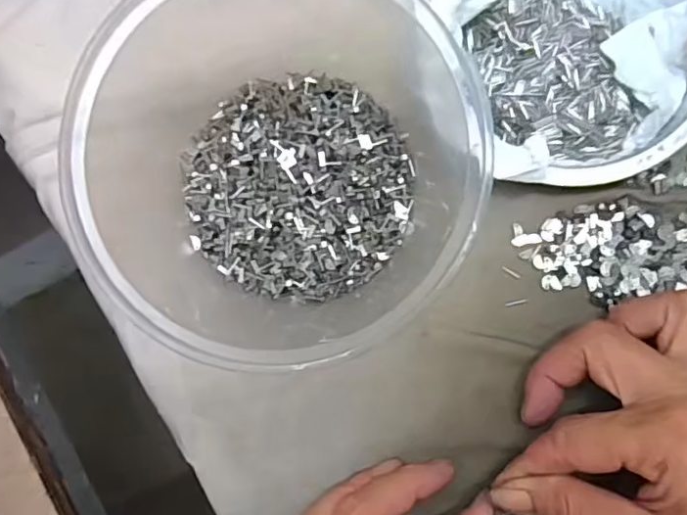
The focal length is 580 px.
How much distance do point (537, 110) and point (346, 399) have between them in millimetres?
153

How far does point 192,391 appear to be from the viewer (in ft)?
0.84

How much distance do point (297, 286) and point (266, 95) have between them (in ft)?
0.28

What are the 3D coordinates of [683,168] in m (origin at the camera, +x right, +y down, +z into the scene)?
(0.146, -0.038, 0.248)

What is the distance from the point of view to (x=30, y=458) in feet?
0.77

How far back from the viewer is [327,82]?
0.26 m

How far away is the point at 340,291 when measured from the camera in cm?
25.8

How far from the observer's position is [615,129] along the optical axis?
0.25 metres

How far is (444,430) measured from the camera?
0.25m

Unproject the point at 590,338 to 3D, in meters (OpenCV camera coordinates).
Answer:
(0.096, 0.032, 0.222)

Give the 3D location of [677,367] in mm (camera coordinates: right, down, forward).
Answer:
(122, 40, 208)

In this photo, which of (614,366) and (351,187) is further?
(351,187)

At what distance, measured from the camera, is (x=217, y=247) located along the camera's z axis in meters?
0.25

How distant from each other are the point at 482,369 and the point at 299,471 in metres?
0.09

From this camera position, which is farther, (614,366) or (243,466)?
(243,466)

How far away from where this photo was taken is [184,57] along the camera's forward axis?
0.802 feet

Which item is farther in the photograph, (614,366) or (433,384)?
(433,384)

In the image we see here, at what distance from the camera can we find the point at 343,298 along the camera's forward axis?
0.26 metres

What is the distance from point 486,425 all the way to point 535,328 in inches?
1.85

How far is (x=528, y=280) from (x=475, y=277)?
2.3 cm

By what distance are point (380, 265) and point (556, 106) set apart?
10.5cm
